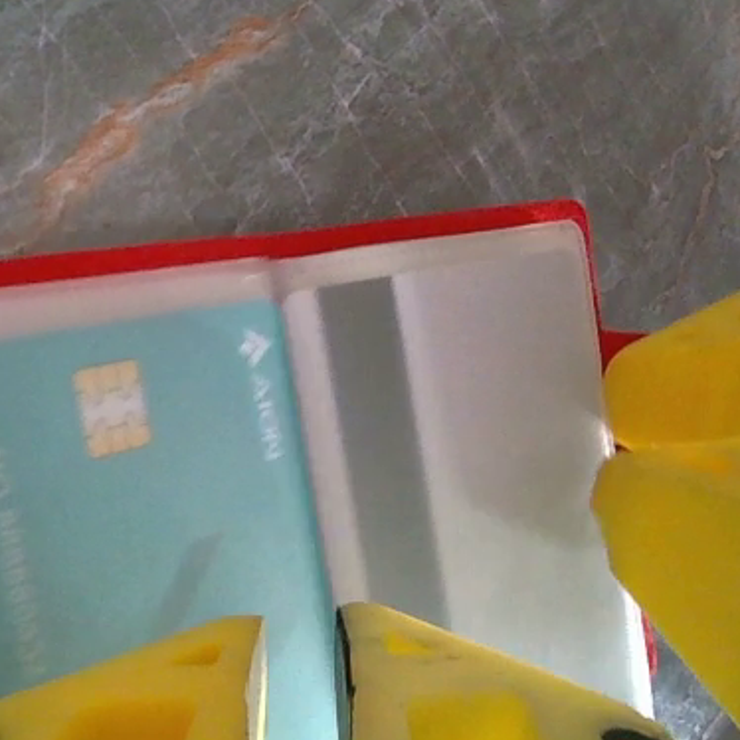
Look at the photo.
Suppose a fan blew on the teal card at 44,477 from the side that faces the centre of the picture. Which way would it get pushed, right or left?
left

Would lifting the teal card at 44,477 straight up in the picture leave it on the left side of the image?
yes

